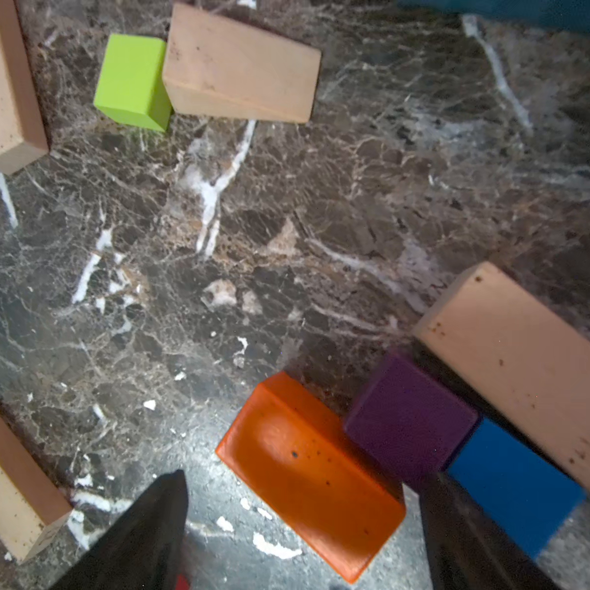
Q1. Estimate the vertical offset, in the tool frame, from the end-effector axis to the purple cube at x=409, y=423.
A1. up by 0.4in

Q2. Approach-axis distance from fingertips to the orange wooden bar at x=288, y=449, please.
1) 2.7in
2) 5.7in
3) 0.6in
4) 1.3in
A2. 3)

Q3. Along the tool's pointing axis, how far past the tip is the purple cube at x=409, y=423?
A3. 0.6in

